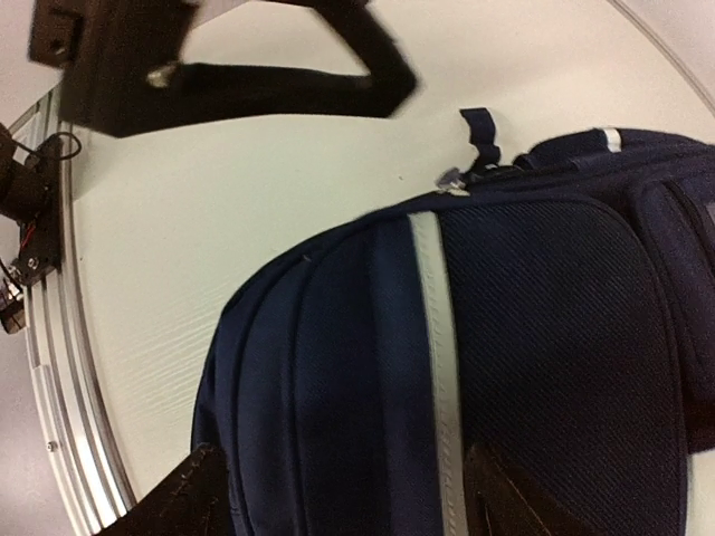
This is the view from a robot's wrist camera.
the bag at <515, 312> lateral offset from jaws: Right 6 centimetres.
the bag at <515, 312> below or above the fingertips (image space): Above.
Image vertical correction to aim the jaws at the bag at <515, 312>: Up.
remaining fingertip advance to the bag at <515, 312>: 5 centimetres.
